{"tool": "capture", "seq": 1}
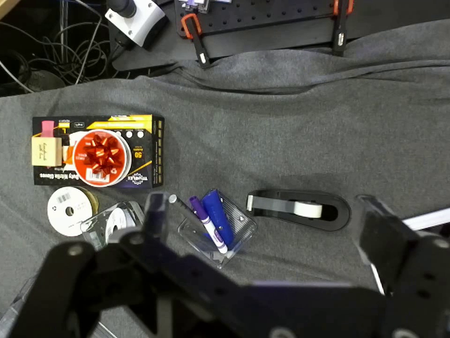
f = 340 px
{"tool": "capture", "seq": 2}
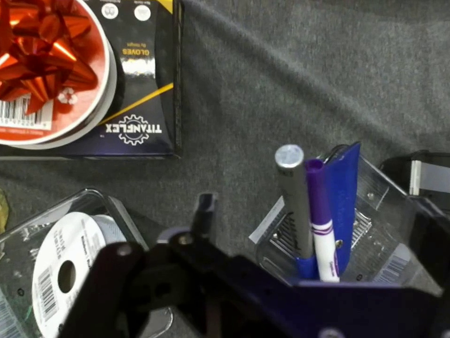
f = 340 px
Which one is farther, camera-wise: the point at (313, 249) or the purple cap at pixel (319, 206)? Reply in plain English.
Between the point at (313, 249) and the purple cap at pixel (319, 206), the more distant from the lens is the point at (313, 249).
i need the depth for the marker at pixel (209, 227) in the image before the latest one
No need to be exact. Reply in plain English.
The marker at pixel (209, 227) in the image before the latest one appears at a camera distance of 584 mm.
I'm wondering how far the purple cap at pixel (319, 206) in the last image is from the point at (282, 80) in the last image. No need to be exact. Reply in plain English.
Going straight from the point at (282, 80) in the last image to the purple cap at pixel (319, 206) in the last image covers 139 mm.
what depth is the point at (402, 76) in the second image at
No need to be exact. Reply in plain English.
The distance from the camera to the point at (402, 76) in the second image is 313 mm.
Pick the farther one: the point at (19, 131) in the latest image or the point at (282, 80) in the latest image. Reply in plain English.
Measured from the camera, the farther of the point at (19, 131) in the latest image and the point at (282, 80) in the latest image is the point at (282, 80) in the latest image.
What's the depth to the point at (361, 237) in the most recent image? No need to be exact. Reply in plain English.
From the lens, the point at (361, 237) in the most recent image is about 297 mm away.
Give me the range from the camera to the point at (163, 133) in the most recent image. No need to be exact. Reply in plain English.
Relative to the camera, the point at (163, 133) in the most recent image sits at a depth of 236 mm.
